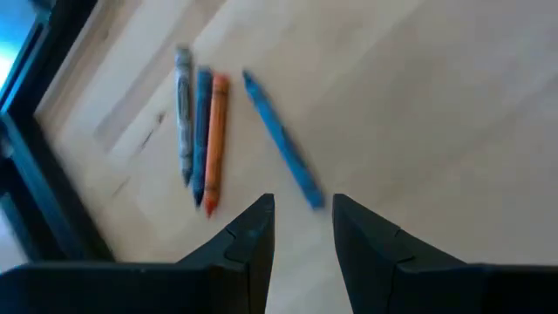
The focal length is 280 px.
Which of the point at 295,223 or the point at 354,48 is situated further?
the point at 295,223

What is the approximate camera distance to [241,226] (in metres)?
0.07

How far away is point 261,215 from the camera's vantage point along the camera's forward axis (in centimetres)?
8.2

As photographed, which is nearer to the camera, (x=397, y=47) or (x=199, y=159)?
(x=397, y=47)

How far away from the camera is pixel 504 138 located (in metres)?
0.12

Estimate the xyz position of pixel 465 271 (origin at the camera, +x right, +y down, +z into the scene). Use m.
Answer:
(0.027, 0.016, 0.041)

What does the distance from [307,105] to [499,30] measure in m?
0.09

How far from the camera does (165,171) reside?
8.04 inches

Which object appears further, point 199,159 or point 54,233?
point 54,233

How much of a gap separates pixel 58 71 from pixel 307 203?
0.808 ft

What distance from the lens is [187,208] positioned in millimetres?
199

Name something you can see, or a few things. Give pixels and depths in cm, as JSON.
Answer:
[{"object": "grey crayon", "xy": [184, 114], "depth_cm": 18.7}, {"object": "blue crayon", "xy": [201, 131], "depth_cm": 18.1}, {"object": "orange crayon", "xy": [215, 140], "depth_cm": 17.8}]

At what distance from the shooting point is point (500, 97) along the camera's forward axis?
0.12m

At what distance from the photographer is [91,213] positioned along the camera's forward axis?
0.794 ft

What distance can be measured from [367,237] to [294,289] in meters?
0.12

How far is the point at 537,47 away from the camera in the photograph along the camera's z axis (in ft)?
0.38

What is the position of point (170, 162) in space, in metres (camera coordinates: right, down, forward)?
(-0.079, 0.002, 0.202)

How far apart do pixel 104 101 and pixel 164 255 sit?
13.0 centimetres
